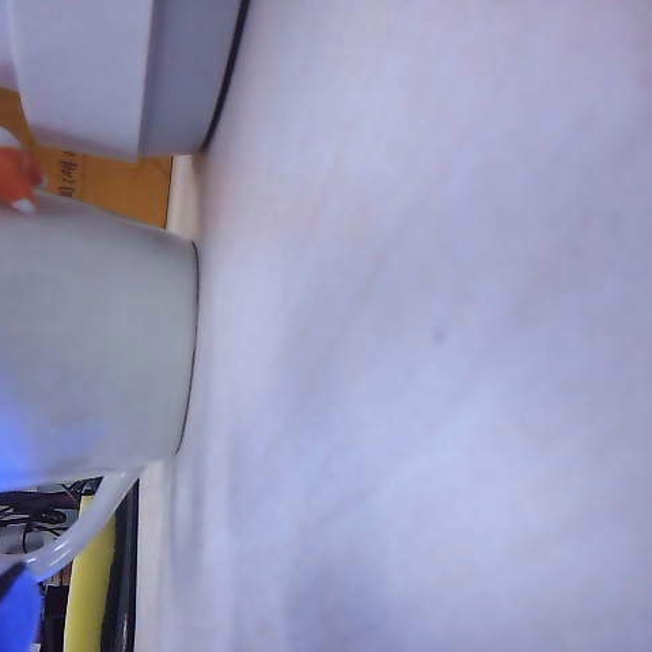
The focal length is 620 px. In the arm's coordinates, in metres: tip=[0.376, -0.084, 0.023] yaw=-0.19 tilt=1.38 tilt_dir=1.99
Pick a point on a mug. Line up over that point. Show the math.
Mug: pixel (42, 326)
Going straight down, the gripper lands at: (272, 564)
Offset right in the image ≈ -0.069 m
Offset up in the image ≈ 0.059 m
Image right, in the arm's axes = (cos(yaw), sin(yaw)) = (cos(-0.19), sin(-0.19)) = (0.982, -0.189)
Image up, in the arm's axes = (-sin(yaw), cos(yaw)) = (0.189, 0.982)
Move = offset right * image right + offset up * image up = -0.069 * (0.982, -0.189) + 0.059 * (0.189, 0.982) = (-0.057, 0.071) m
New position = tip + move = (0.376, -0.084) + (-0.057, 0.071) = (0.319, -0.013) m
Distance to move = sqrt((-0.057)^2 + 0.071^2) = 0.091 m
Lined up already (within 0.02 m)? 0.091 >= 0.02, so no
